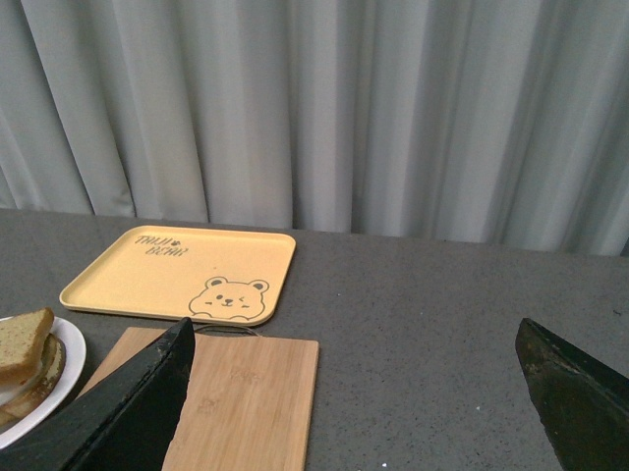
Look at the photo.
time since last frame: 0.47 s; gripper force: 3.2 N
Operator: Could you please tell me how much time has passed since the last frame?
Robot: 0.47 s
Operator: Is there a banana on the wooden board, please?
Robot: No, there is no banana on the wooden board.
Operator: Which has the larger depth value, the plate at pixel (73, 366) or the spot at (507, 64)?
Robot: the spot at (507, 64)
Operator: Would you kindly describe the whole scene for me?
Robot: A dark grey table stands in front of a light grey curtain. On its left side are a yellow tray with a bear's face drawn on it, a wooden board, and a white plate holding what looks like a sandwich. Two dark gripper fingers reach in from the bottom of the view, and the right side of the table is mostly empty.
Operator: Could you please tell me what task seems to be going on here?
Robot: Probably handling food, perhaps a sandwich
